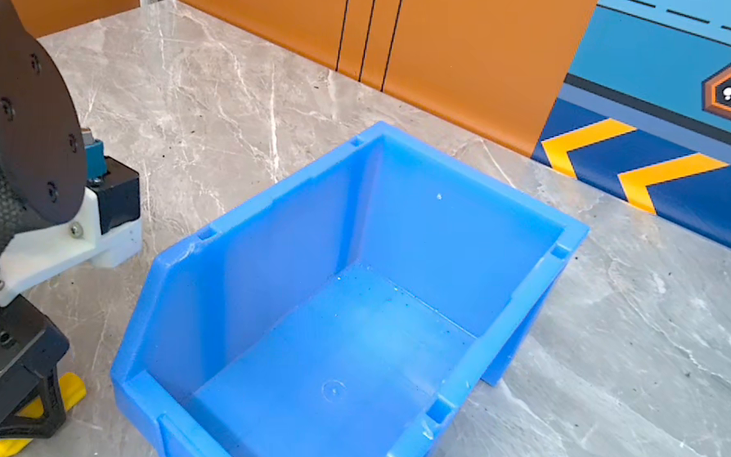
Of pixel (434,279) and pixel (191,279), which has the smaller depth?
pixel (191,279)
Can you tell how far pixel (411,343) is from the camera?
around 0.402 m
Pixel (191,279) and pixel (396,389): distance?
around 0.162 m
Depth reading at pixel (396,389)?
around 0.369 m
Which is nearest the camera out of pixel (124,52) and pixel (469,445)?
pixel (469,445)
